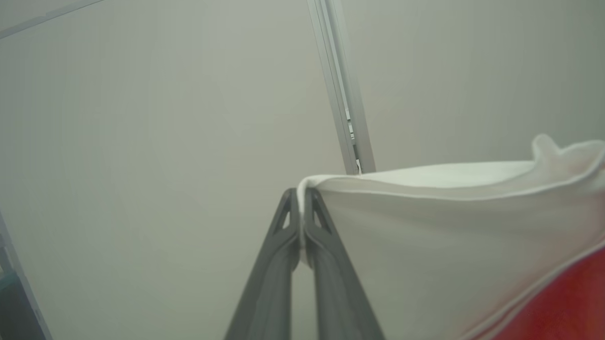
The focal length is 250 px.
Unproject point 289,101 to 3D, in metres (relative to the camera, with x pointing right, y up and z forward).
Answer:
(-0.033, 0.161, 0.600)

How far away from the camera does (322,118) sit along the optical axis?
607 mm

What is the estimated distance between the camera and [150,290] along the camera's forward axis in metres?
0.63

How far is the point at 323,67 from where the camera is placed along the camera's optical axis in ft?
1.93

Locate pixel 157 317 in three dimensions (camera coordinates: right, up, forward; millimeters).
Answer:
(-367, -377, 640)

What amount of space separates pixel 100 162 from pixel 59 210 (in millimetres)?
161

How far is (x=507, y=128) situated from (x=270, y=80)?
60.1 centimetres

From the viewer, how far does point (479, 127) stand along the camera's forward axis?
2.001 ft

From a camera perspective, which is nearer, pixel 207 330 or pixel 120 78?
pixel 120 78

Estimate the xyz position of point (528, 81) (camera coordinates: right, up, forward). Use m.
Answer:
(0.566, 0.221, 0.599)

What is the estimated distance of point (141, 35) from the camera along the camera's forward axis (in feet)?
1.87

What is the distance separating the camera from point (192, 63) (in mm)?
582

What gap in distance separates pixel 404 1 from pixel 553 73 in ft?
1.39

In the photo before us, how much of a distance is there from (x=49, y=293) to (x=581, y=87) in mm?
1470

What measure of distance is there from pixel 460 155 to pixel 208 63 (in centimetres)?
64.8

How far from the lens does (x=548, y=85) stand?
59.9 centimetres

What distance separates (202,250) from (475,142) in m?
0.72

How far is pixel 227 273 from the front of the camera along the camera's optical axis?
2.075ft

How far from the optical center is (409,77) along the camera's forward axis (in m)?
0.60
